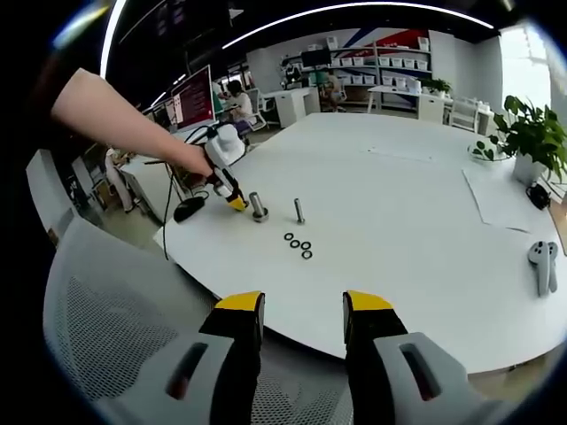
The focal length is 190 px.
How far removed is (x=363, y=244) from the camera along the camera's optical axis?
311 mm

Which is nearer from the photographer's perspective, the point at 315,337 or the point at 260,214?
the point at 315,337

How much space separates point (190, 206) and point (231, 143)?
27.2cm

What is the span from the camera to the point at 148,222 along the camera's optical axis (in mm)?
1686

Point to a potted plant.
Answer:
[529,142]

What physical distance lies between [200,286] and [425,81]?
4216 mm

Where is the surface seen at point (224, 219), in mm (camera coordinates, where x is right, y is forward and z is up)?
(-179, 445, -24)

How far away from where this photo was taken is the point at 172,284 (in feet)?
1.026

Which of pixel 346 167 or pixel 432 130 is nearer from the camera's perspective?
pixel 346 167

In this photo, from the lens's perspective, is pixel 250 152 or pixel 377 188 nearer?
pixel 377 188

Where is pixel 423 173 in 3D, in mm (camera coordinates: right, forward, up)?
(365, 435, 105)

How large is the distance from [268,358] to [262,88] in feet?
20.455

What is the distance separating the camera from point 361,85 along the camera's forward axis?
182.67 inches

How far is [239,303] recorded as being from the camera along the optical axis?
89 millimetres

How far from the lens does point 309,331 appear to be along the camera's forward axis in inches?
8.49

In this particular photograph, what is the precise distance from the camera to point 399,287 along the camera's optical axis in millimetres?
234

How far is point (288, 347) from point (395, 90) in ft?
11.480

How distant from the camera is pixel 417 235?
0.294m
